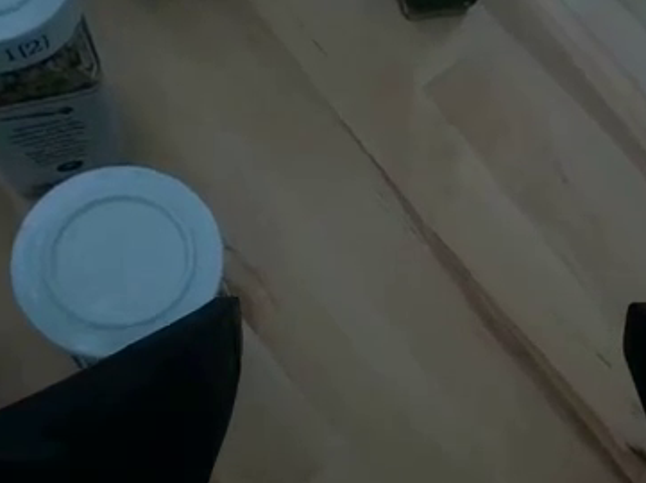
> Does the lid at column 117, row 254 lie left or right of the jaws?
Left.
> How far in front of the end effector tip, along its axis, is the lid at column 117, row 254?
2.4 centimeters.
